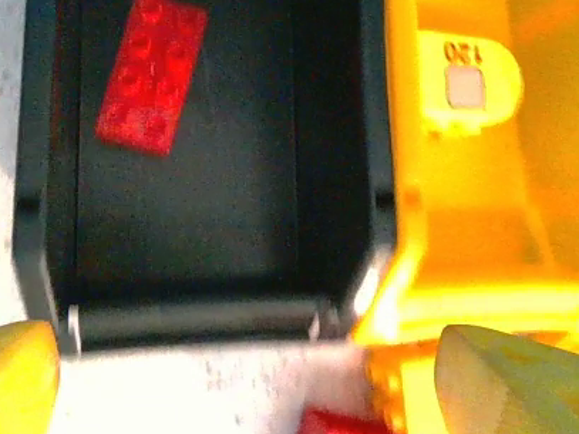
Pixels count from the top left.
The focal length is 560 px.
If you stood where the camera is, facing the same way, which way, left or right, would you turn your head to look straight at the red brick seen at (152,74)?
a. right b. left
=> b
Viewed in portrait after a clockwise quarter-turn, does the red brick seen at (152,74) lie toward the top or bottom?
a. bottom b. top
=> b
